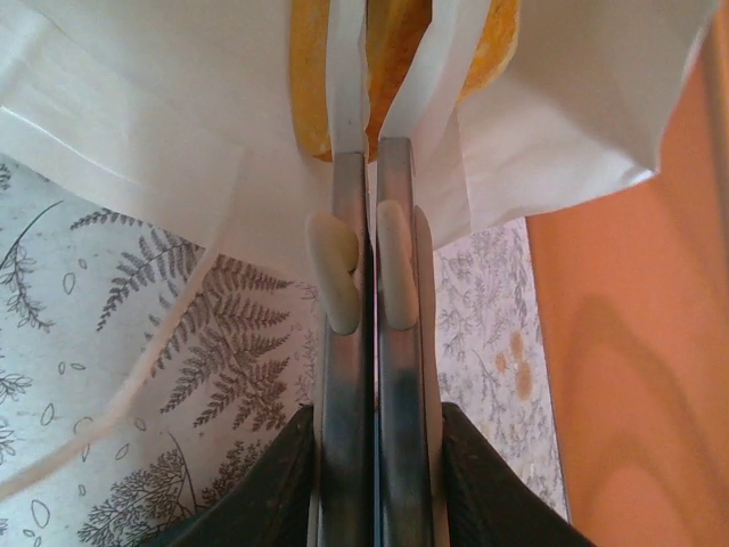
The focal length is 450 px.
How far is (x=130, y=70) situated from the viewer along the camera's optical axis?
0.600ft

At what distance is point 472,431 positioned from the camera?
0.252 ft

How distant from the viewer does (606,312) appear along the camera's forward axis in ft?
1.648

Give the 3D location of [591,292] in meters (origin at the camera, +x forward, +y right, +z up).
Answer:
(0.509, 0.260, -0.017)

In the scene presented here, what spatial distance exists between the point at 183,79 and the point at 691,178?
18.35 inches

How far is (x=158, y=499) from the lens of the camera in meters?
0.195

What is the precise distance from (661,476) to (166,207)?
0.579 metres

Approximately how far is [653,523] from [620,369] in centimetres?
18.6

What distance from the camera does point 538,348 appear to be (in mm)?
498

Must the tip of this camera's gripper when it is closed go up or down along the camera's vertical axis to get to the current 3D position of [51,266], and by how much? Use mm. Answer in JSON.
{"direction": "up", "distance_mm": 37}

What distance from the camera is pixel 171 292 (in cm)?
20.7

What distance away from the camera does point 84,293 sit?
181mm

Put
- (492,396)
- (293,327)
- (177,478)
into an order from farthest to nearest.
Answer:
(492,396) → (293,327) → (177,478)

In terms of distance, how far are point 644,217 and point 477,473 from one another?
0.495 meters

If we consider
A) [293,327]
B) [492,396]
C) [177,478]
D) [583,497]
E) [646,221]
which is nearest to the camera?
[177,478]

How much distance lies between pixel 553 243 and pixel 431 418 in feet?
1.632

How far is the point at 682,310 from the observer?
0.456m

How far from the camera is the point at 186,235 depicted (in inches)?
8.32

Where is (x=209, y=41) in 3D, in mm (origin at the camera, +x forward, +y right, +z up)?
(189, -67, 101)

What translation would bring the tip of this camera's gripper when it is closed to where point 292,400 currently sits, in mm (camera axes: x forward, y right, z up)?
(155, -44, -37)

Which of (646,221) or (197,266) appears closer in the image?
(197,266)

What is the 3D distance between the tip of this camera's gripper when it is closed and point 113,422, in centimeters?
13.9

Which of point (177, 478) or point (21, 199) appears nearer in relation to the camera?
point (21, 199)

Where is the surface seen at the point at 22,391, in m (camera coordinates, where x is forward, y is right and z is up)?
(0.163, -0.128, -0.042)

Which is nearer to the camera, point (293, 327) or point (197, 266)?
point (197, 266)

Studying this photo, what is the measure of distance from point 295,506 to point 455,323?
327 mm

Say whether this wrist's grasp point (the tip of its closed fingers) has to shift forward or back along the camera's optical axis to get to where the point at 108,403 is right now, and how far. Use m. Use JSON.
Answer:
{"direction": "forward", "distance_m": 0.088}
